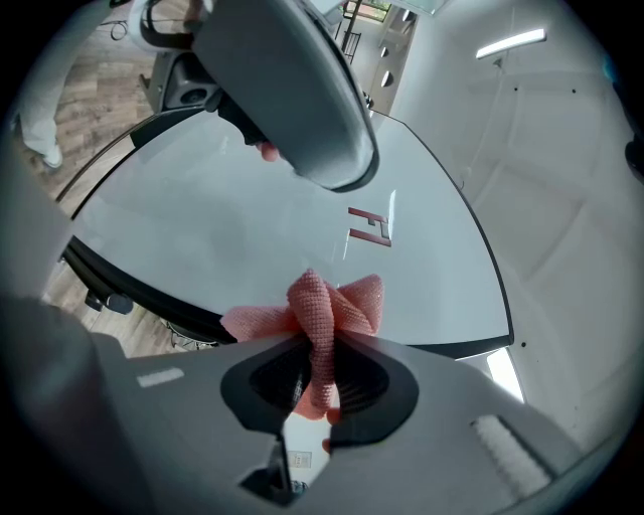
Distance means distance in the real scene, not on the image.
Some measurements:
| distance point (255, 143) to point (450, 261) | 0.271 m. |
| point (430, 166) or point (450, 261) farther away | Point (430, 166). |
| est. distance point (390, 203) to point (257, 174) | 0.202 m. |
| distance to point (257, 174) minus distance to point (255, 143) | 0.102 m. |
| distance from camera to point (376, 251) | 0.165 m. |
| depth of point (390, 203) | 0.216 m. |
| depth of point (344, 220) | 0.177 m. |
